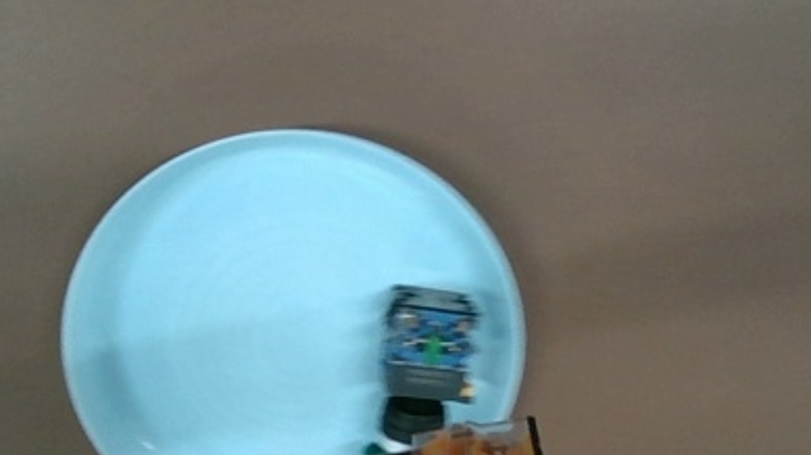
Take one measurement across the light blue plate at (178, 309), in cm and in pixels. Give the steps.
Physical span ≈ 18.2 cm
Opposite edges: (63, 375), (494, 238)
Span in pixels = √((494 - 63)² + (375 - 238)²) = 452 px
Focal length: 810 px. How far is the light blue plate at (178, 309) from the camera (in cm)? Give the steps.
Depth = focal length · physical span / span in pixels = 810 · 18.2 / 452 = 32.6 cm
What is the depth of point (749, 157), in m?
0.34
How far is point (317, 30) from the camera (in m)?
0.31
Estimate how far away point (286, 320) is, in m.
0.34
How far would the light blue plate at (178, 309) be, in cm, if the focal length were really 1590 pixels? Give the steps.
Depth = focal length · physical span / span in pixels = 1590 · 18.2 / 452 = 64.0 cm
